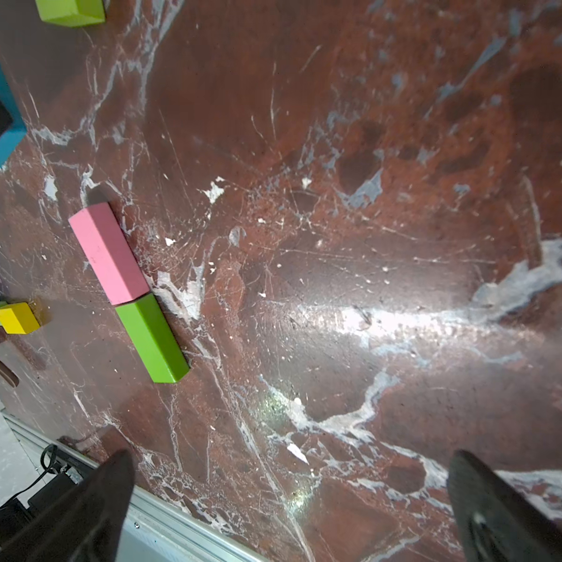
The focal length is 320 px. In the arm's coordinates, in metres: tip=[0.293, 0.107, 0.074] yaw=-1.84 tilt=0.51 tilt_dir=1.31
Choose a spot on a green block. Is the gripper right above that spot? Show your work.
Green block: pixel (152, 338)
Spot straight below the gripper: (363, 336)
Offset right in the image ≈ -0.136 m
Offset up in the image ≈ -0.041 m
Image right, in the arm's axes = (cos(yaw), sin(yaw)) = (cos(-1.84), sin(-1.84)) = (-0.266, -0.964)
Image up, in the arm's axes = (-sin(yaw), cos(yaw)) = (0.964, -0.266)
Move = offset right · image right + offset up · image up = -0.136 · (-0.266, -0.964) + (-0.041) · (0.964, -0.266) = (-0.003, 0.142) m
Target = tip + move = (0.293, 0.107) + (-0.003, 0.142) = (0.290, 0.249) m
Length of the move = √((-0.003)² + 0.142²) = 0.142 m
Lined up (within 0.02 m)? 0.142 ≥ 0.02, so no
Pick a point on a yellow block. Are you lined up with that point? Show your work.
Yellow block: pixel (18, 317)
Spot straight below the gripper: (363, 336)
Offset right in the image ≈ -0.364 m
Offset up in the image ≈ -0.098 m (measured in the arm's xy plane; from this camera angle, the point appears above the landing spot)
Image right, in the arm's axes = (cos(yaw), sin(yaw)) = (cos(-1.84), sin(-1.84)) = (-0.266, -0.964)
Image up, in the arm's axes = (-sin(yaw), cos(yaw)) = (0.964, -0.266)
Move = offset right · image right + offset up · image up = -0.364 · (-0.266, -0.964) + (-0.098) · (0.964, -0.266) = (0.002, 0.377) m
Target = tip + move = (0.293, 0.107) + (0.002, 0.377) = (0.295, 0.484) m
Length of the move = √(0.002² + 0.377²) = 0.377 m
Lined up (within 0.02 m)? 0.377 ≥ 0.02, so no
